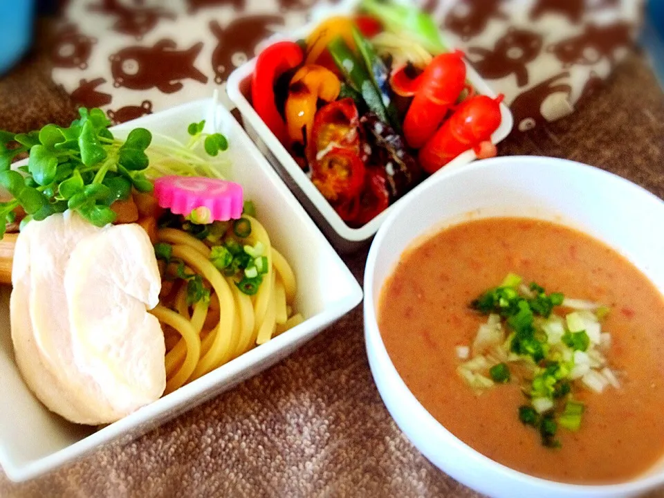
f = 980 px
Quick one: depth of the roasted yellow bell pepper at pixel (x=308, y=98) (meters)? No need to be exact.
0.43
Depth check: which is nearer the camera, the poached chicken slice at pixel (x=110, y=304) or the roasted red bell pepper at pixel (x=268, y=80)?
poached chicken slice
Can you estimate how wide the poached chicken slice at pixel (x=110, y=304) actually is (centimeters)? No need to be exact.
5
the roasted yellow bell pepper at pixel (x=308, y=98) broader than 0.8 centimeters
yes
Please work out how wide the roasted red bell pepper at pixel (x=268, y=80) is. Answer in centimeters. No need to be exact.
2
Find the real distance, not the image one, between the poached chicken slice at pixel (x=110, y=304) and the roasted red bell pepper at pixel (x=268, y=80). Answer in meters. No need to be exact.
0.13
